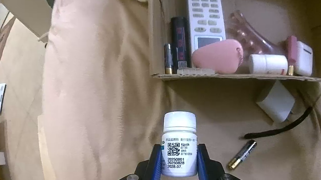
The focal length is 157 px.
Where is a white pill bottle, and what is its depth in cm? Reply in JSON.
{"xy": [179, 145], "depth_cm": 10.5}
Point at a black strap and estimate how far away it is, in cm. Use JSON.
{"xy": [277, 130], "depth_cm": 17.7}
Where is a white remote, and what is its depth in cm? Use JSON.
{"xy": [205, 15], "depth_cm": 16.5}
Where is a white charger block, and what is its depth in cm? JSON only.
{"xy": [276, 102], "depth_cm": 16.6}
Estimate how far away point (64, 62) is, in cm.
18.8
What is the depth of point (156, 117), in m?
0.17
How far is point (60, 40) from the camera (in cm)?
19.7
